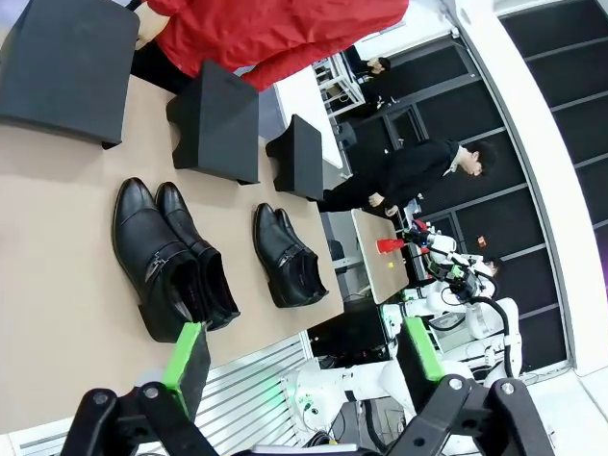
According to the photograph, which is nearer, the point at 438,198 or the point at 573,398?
the point at 573,398

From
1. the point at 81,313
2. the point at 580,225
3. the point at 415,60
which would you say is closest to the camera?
the point at 81,313

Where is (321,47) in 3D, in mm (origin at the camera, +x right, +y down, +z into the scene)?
(46, -468, 823)

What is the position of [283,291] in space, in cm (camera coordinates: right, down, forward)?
(-4.9, 15.1, 81.3)

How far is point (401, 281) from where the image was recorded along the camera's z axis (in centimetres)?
271.5

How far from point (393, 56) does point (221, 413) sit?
561.3 centimetres

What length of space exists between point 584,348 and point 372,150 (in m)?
4.212

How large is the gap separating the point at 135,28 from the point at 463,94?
5040 mm

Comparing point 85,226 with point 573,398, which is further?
point 573,398

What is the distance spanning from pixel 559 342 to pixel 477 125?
3.190m

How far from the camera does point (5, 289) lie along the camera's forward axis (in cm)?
30.6

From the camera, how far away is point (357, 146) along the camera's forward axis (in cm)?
540.2

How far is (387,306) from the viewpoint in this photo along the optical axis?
6.801 ft

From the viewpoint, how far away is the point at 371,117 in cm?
530.0

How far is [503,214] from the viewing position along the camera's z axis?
408.5 centimetres

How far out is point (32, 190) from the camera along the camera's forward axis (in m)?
0.374

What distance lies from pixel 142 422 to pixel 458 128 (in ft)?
17.054

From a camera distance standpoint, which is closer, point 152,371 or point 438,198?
point 152,371

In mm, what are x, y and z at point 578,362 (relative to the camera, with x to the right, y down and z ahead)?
(3434, 1665, 3149)

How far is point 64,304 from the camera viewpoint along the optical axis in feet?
1.248

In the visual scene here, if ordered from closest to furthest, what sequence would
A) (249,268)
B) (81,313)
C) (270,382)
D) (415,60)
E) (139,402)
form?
(139,402) → (81,313) → (249,268) → (270,382) → (415,60)

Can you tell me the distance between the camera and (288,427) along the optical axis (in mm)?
911

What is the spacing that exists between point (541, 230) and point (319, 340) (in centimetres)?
345.0
